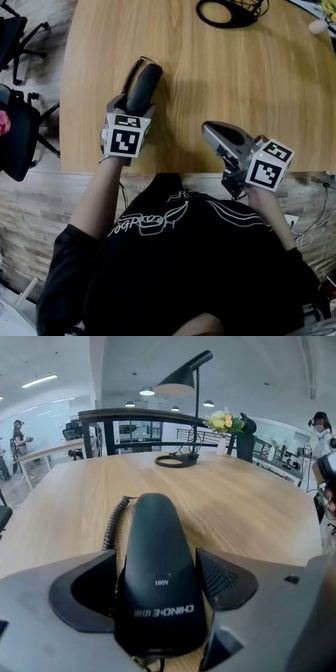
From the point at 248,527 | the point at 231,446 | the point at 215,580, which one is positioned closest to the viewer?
the point at 215,580

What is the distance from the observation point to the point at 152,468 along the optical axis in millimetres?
369

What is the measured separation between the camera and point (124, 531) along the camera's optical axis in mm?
157

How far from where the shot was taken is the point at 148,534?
9.9 centimetres

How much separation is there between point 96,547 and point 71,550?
0.04 meters

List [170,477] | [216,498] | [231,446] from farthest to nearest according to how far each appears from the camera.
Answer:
[231,446] > [170,477] > [216,498]

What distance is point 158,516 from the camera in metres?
0.11

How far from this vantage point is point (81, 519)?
158 millimetres

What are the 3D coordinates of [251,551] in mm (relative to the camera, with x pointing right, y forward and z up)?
(126, 145, -73)

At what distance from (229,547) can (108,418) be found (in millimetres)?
800

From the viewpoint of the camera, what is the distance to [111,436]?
57.6cm

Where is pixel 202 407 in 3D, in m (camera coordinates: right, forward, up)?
(1.718, 4.066, 4.482)

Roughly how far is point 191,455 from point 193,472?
0.483 feet

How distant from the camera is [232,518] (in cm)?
20.1

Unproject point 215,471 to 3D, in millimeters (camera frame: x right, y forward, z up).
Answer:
(190, 416, 127)

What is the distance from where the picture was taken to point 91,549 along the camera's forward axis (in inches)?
4.87

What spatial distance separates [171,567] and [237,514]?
0.638 feet

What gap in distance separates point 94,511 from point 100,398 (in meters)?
5.21

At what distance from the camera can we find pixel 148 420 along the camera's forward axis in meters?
0.63

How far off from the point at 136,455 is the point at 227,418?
0.59 meters

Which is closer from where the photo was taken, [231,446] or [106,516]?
[106,516]

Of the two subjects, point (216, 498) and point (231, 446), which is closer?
point (216, 498)

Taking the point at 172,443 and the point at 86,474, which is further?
the point at 172,443
